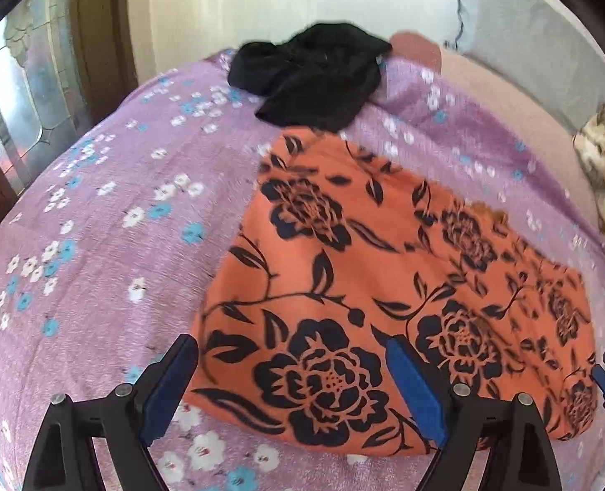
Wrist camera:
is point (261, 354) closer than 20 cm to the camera Yes
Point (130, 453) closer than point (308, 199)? Yes
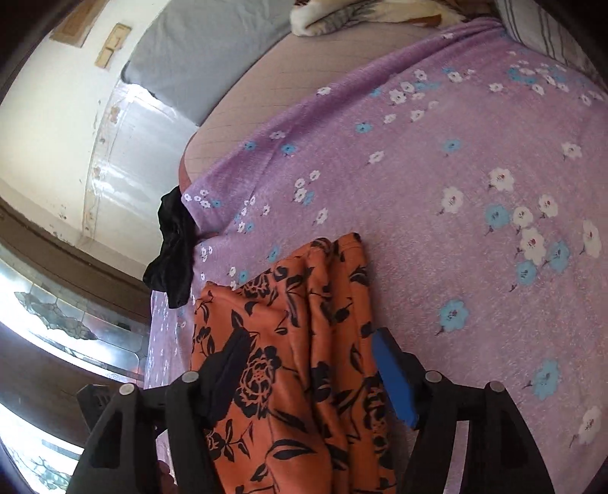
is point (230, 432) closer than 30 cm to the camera Yes
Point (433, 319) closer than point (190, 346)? Yes
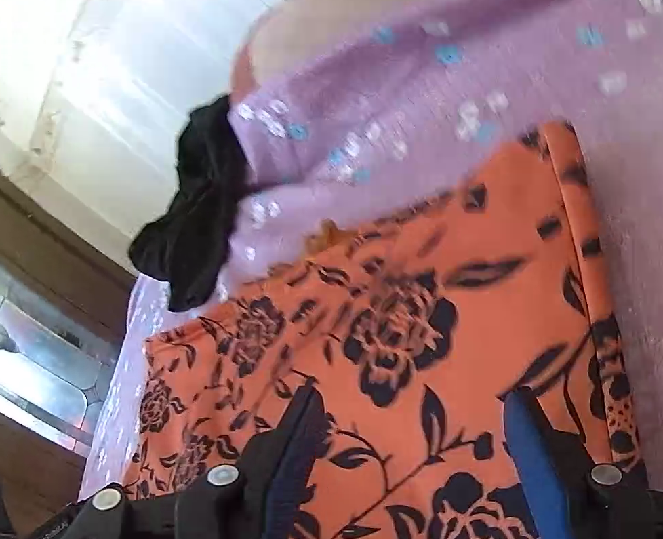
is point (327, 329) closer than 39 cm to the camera Yes
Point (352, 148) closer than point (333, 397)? No
